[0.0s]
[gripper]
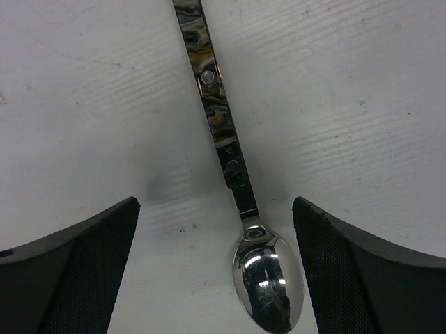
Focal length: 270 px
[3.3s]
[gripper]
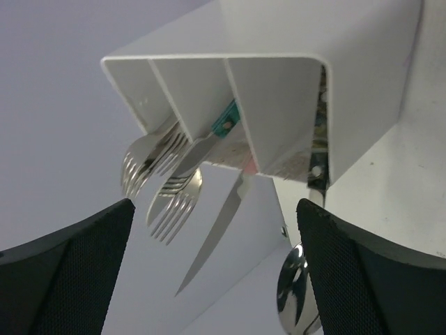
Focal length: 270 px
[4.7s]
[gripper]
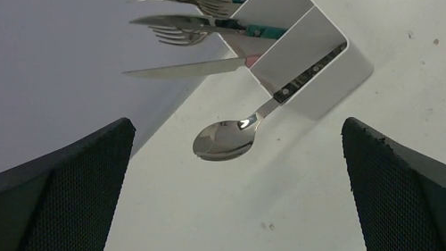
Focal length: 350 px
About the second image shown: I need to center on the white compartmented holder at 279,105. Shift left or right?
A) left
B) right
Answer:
B
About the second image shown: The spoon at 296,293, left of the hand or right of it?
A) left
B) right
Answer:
B
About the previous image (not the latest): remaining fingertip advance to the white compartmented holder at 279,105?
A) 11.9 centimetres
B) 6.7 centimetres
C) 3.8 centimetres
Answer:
B
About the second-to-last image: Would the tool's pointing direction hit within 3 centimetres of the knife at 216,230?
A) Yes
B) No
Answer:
B
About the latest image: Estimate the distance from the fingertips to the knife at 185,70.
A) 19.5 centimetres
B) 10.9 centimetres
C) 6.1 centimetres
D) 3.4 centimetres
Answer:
A
